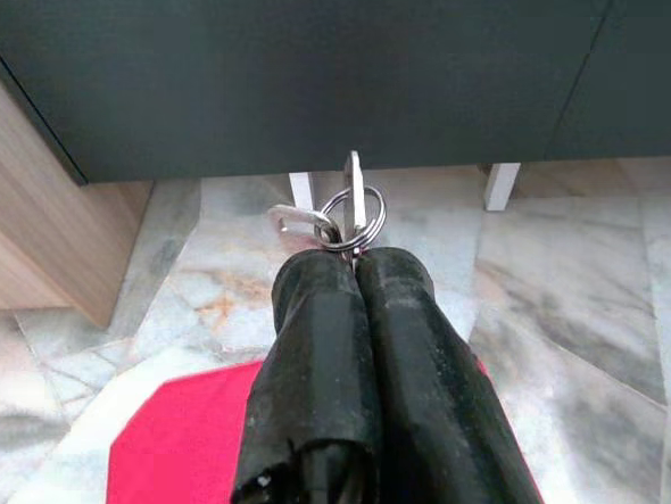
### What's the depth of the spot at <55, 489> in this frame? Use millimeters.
Looks like 691mm.

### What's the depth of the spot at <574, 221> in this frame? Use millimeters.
Looks like 924mm.

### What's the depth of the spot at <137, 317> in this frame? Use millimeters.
Looks like 858mm.

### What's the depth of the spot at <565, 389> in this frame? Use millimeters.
Looks like 735mm.

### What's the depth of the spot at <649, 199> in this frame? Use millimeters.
Looks like 946mm.

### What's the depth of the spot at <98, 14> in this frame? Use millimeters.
Looks like 528mm.

